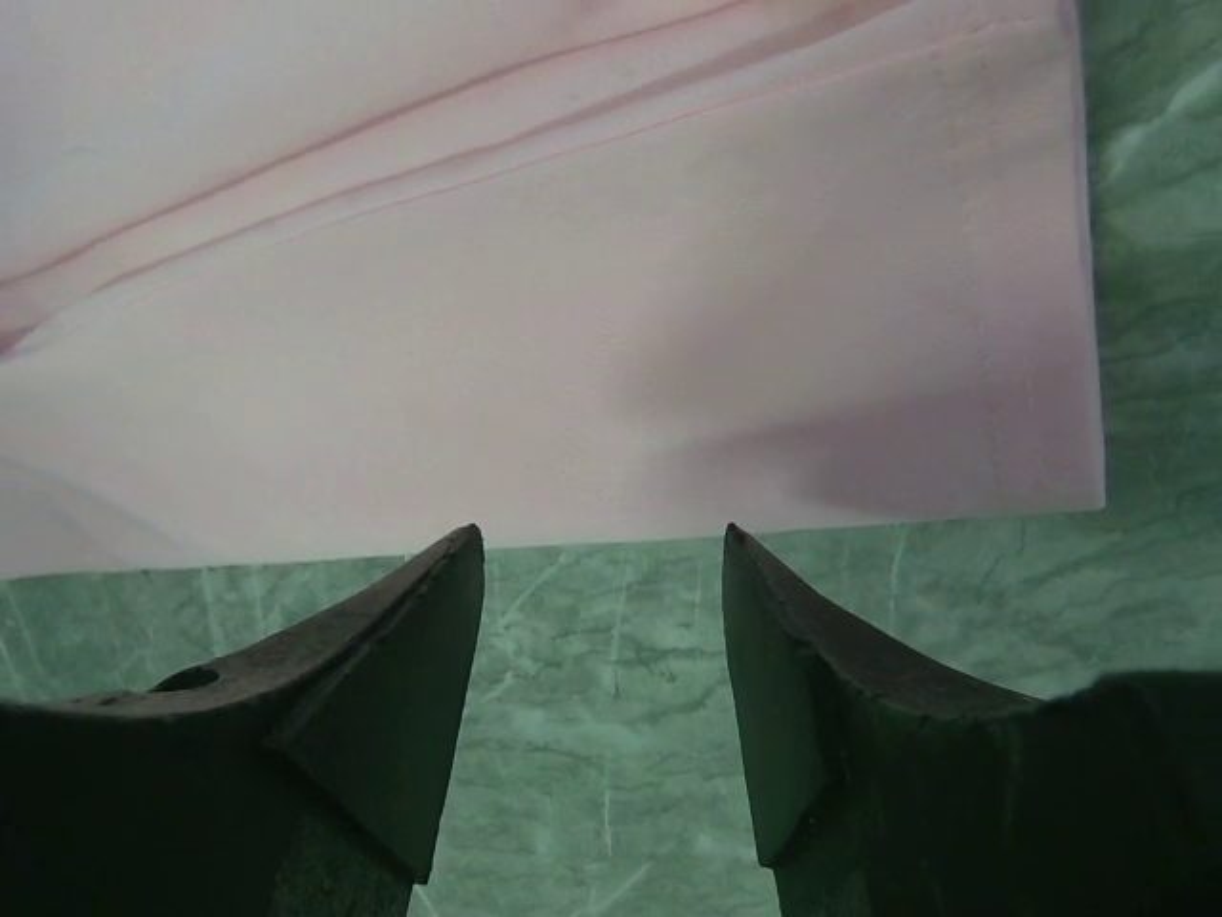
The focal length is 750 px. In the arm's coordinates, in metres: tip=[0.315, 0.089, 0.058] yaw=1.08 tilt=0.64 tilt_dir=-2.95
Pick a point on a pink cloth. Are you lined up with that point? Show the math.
Pink cloth: pixel (379, 277)
Where the gripper would land if lowered vertically: (687, 463)
Offset right in the picture ≈ -0.091 m
Offset up in the picture ≈ 0.040 m
Picture right, in the arm's axes = (cos(yaw), sin(yaw)) = (cos(1.08), sin(1.08)) = (0.471, 0.882)
Picture up, in the arm's axes = (-sin(yaw), cos(yaw)) = (-0.882, 0.471)
Move = offset right * picture right + offset up * picture up = -0.091 * (0.471, 0.882) + 0.040 * (-0.882, 0.471) = (-0.078, -0.061) m
Goal = tip + move = (0.315, 0.089) + (-0.078, -0.061) = (0.237, 0.028) m
Length of the move = sqrt((-0.078)^2 + (-0.061)^2) = 0.099 m
Lined up (within 0.02 m)? 0.099 >= 0.02, so no
